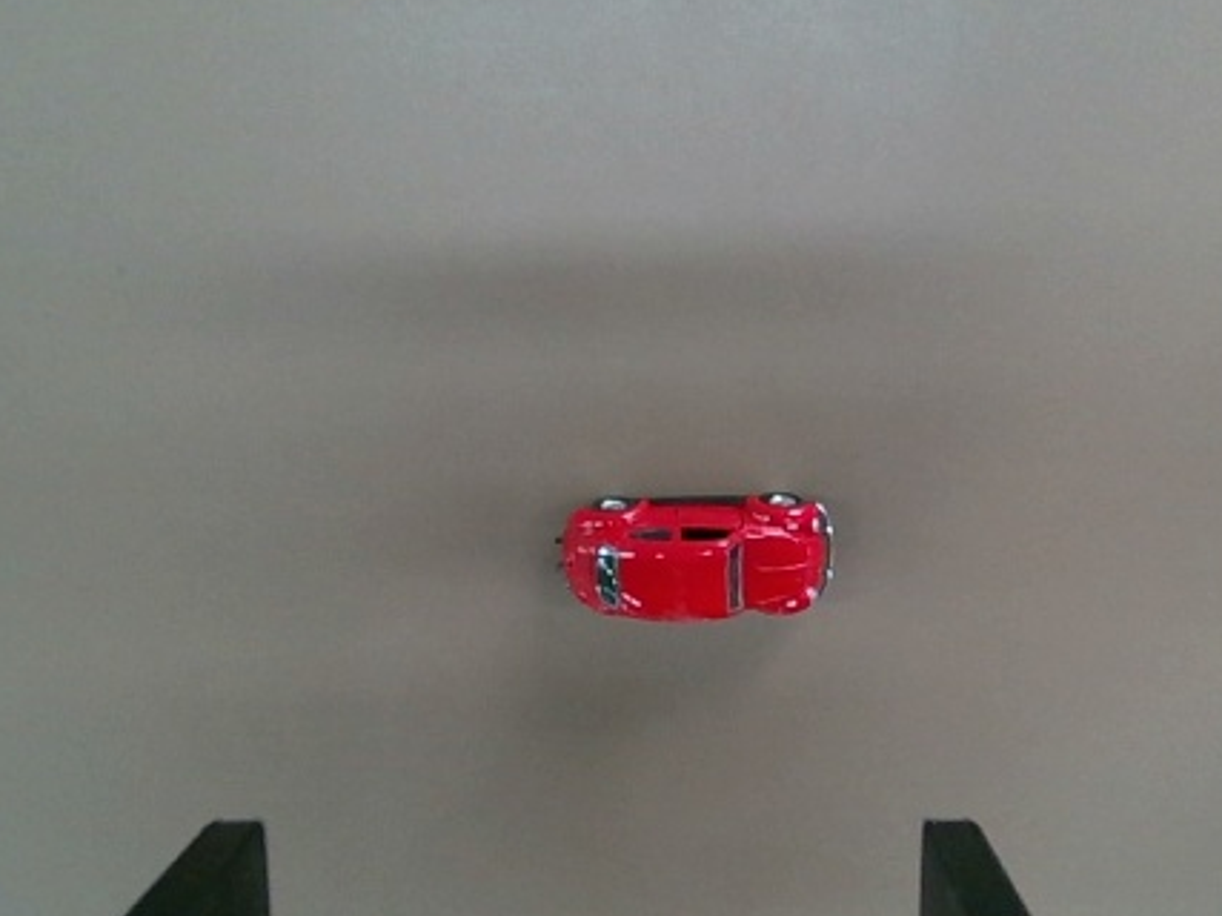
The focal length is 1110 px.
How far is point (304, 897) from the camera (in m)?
0.521
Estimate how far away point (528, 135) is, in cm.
41.5
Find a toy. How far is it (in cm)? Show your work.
Pixel: (699, 559)
Opposite edges: (562, 563), (831, 554)
Apparent size = sqrt((831 - 562)^2 + (563 - 554)^2) = 269 px
Physical size: about 10.3 cm
Distance = focal length * physical size / apparent size = 1110 * 10.3 / 269 = 42.5 cm
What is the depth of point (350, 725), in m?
0.493
